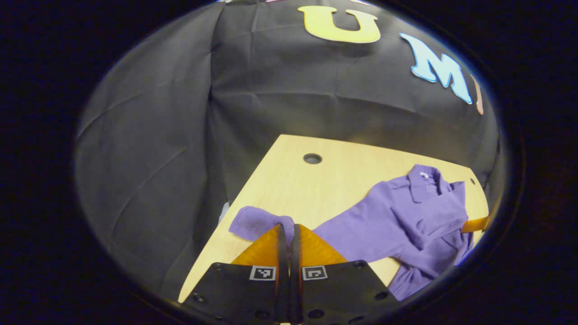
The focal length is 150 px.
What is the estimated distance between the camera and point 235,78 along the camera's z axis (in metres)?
0.52

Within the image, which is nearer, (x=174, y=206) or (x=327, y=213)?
(x=327, y=213)

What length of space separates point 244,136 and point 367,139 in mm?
568

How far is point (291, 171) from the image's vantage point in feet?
1.34

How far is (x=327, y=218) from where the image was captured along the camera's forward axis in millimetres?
270

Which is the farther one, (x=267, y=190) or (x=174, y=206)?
(x=174, y=206)

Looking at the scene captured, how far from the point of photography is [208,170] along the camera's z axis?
0.78 metres

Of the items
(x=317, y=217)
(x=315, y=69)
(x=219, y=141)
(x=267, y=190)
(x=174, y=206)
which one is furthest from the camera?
(x=219, y=141)

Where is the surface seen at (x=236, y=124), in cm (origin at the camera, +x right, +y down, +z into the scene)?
(-26.2, -23.5, 66.5)

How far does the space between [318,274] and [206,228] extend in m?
1.02

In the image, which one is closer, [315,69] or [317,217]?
[317,217]

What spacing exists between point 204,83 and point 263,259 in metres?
0.84

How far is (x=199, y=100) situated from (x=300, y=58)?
0.53m

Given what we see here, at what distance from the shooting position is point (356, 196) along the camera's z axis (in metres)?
0.32

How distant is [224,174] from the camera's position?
91.4cm

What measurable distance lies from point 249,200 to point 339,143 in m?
0.42

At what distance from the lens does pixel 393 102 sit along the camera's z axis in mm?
388

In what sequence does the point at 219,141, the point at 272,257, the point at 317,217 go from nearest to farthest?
the point at 272,257 → the point at 317,217 → the point at 219,141

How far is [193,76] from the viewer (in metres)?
0.46

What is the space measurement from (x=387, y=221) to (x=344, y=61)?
23.00 inches

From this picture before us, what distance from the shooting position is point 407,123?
1.336ft

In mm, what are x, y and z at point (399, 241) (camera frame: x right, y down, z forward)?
(222, 173, 187)

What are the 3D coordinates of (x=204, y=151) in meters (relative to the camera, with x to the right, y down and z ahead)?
(-0.480, -0.091, 0.716)
